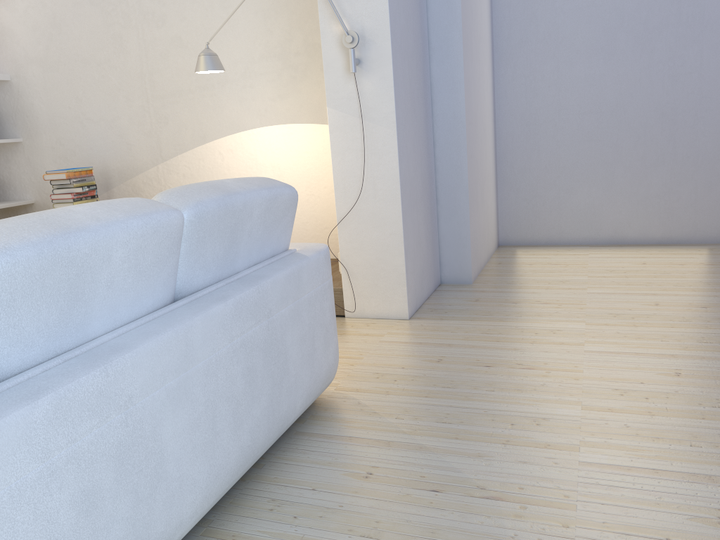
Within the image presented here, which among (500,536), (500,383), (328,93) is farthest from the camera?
(328,93)

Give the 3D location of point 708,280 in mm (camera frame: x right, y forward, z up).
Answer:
(1926, 3447, -60)

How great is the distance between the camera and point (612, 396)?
7.11 ft

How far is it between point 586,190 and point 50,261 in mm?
4070

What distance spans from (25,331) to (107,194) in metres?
3.65

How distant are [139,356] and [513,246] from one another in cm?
385

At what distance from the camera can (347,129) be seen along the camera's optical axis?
3059 mm

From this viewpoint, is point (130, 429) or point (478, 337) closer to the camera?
point (130, 429)

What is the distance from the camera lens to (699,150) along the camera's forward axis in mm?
4223

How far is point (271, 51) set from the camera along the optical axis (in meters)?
3.85

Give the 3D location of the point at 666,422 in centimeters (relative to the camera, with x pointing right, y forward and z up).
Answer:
(97, 196, -48)

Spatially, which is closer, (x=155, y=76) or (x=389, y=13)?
(x=389, y=13)

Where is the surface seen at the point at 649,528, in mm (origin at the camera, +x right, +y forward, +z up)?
(686, 1477, -612)

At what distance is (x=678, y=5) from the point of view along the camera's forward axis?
407cm

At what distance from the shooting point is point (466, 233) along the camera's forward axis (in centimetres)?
371

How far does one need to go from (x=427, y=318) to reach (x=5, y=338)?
2.28m

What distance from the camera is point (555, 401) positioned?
216 cm

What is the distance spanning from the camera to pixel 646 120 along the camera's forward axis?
4.29 metres

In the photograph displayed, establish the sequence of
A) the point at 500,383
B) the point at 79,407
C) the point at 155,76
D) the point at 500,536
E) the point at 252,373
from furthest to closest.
the point at 155,76
the point at 500,383
the point at 252,373
the point at 500,536
the point at 79,407

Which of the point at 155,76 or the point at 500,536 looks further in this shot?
the point at 155,76

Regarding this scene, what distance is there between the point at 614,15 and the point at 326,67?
2.34m

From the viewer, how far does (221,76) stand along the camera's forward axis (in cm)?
401

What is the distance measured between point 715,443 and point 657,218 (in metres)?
2.93
